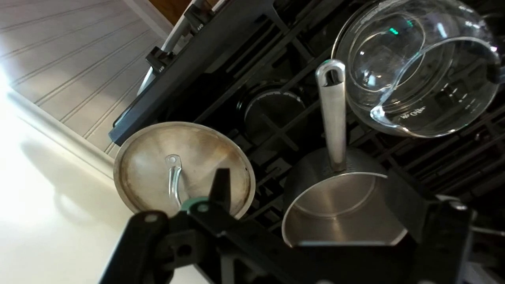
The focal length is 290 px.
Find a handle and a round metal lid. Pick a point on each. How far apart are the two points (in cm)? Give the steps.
Handle: pixel (332, 92), depth ≈ 29.9 cm
Round metal lid: pixel (207, 151), depth ≈ 37.6 cm
Difference across the image ≈ 15.4 cm
Depth difference = 37.6 - 29.9 = 7.7 cm
Distance = √(difference across the image² + depth difference²) = √(15.4² + 7.7²) = 17.2 cm
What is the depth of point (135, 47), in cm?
87.6
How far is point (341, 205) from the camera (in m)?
0.506
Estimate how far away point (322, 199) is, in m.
0.502
